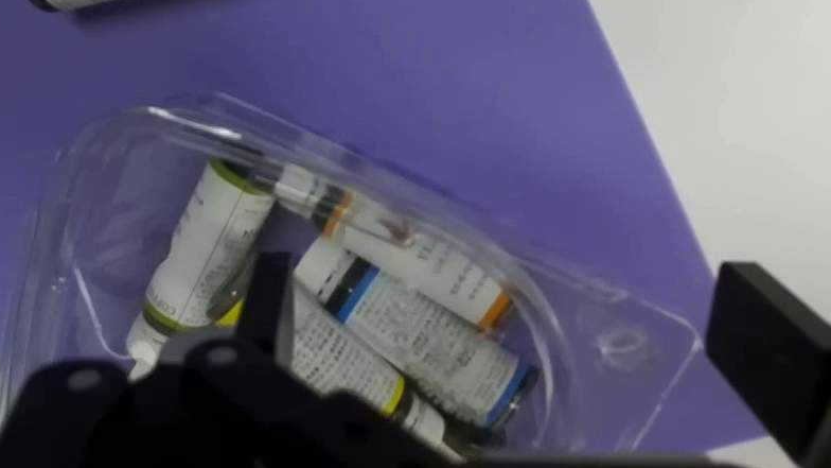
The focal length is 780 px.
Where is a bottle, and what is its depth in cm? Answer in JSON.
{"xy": [476, 381], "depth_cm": 23.4}
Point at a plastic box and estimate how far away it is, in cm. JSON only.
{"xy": [613, 347], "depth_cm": 17.6}
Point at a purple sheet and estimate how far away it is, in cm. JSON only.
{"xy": [410, 36], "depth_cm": 23.2}
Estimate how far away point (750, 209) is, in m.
0.22
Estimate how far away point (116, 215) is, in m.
0.25
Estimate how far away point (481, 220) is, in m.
0.24
